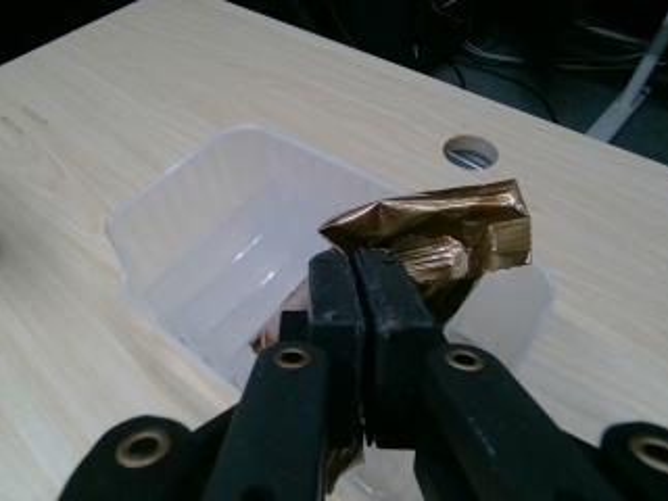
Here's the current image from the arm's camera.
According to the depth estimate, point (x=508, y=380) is sixty-six millimetres from the camera.
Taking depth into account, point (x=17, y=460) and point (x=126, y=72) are four hundred thirty-eight millimetres apart.
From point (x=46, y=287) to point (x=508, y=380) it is three hundred seventy-nine millimetres.
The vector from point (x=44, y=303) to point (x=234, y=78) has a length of three hundred seventeen millimetres.
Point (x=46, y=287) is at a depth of three hundred forty-seven millimetres.
